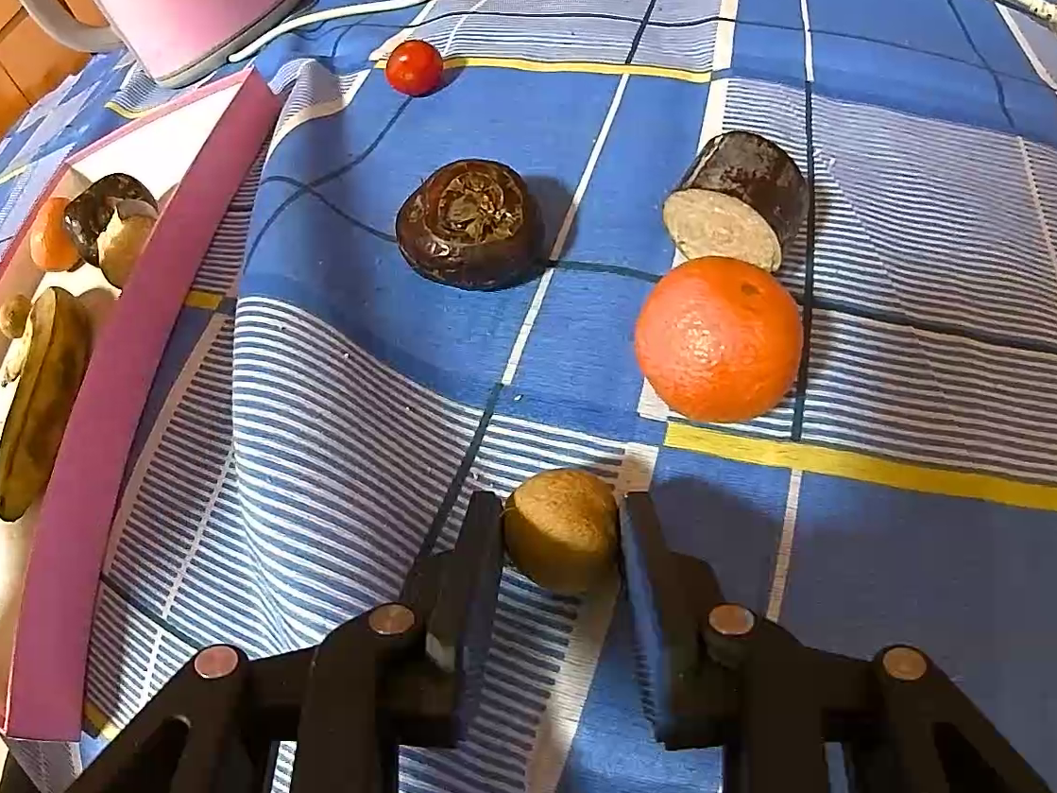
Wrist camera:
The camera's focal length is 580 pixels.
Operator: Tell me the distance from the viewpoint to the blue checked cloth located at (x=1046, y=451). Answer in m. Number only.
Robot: 0.115
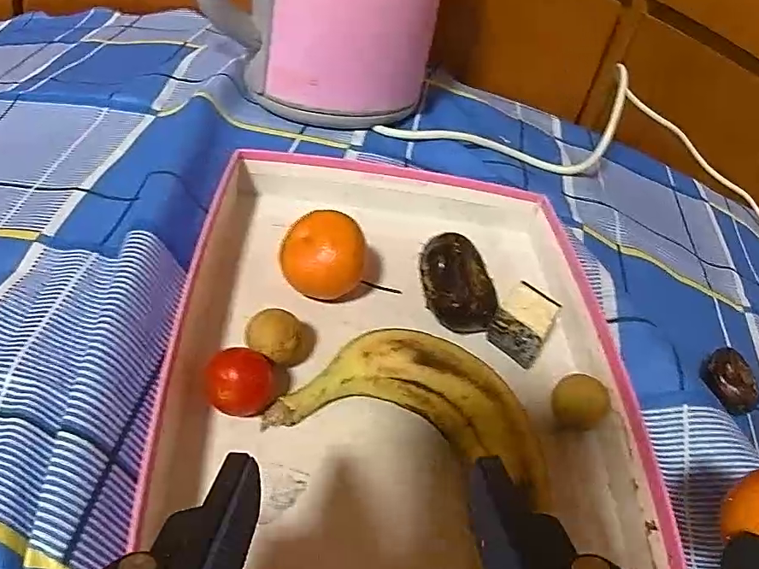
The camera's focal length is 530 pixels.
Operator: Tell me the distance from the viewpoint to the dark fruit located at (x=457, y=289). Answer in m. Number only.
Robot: 0.230
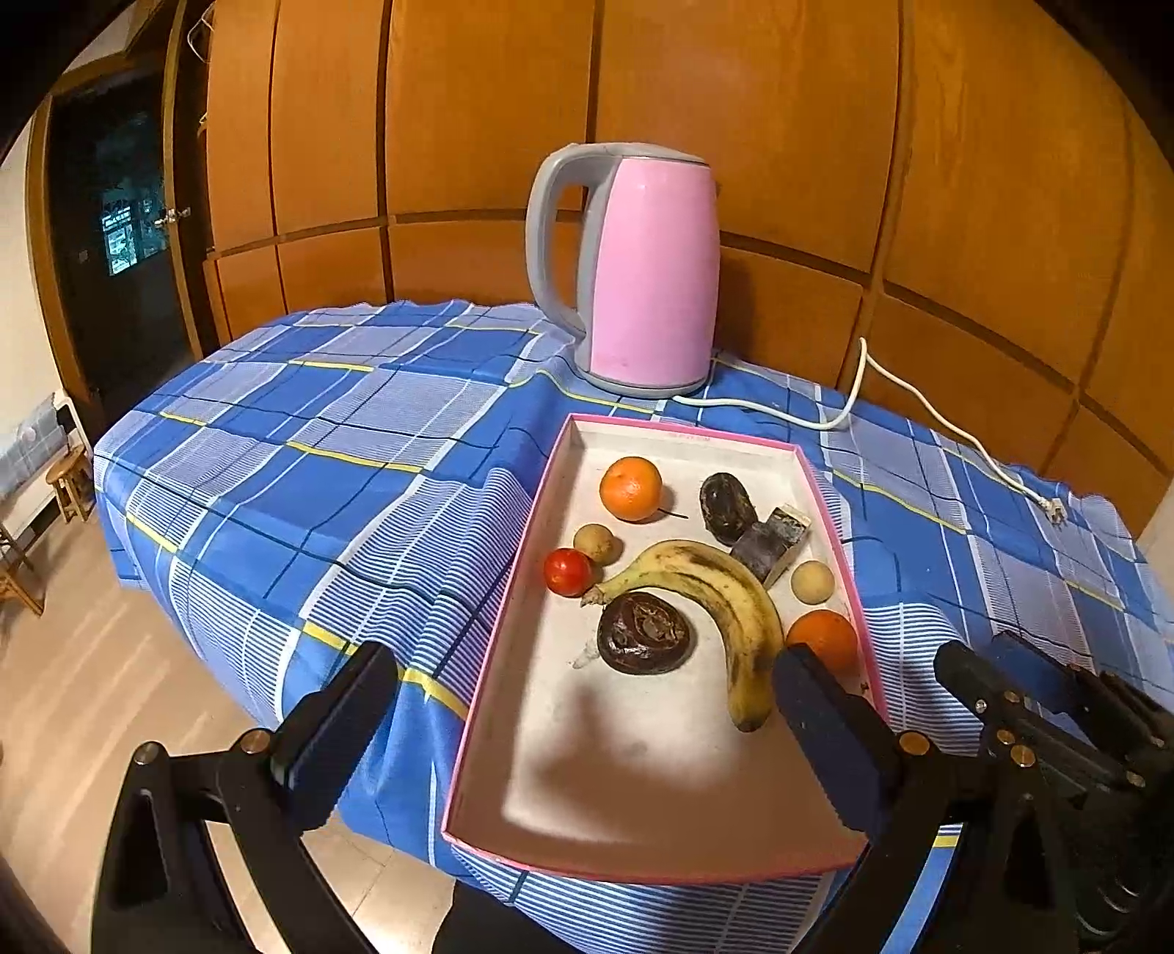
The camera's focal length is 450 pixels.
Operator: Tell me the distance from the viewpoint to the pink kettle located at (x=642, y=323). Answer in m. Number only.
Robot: 0.381
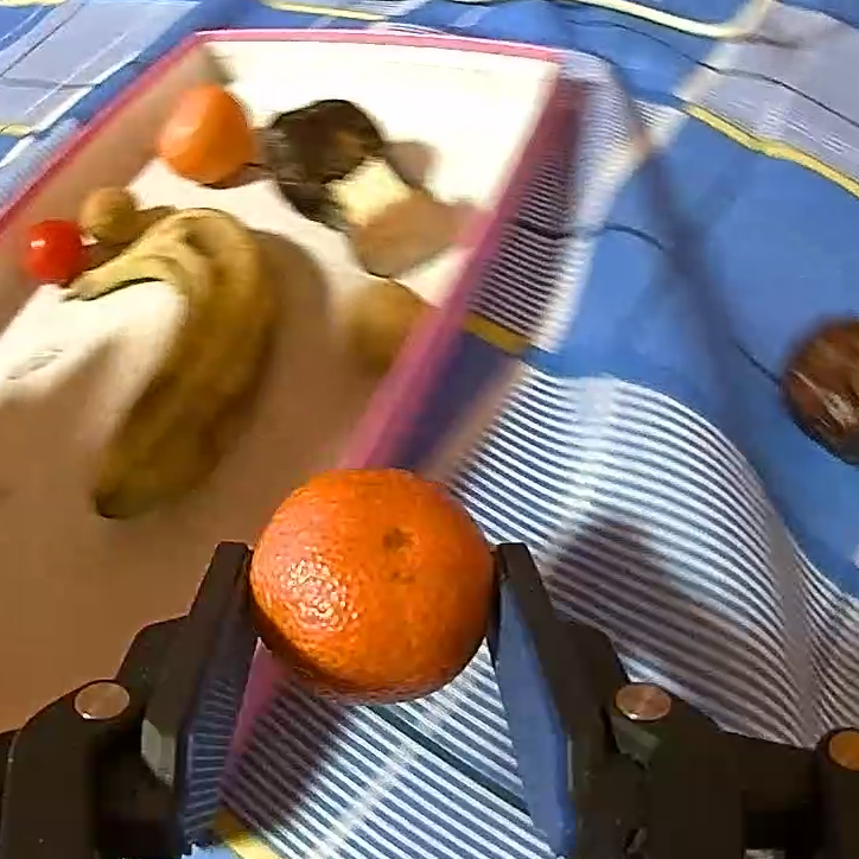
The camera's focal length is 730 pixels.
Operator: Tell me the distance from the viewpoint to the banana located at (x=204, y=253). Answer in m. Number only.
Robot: 0.227
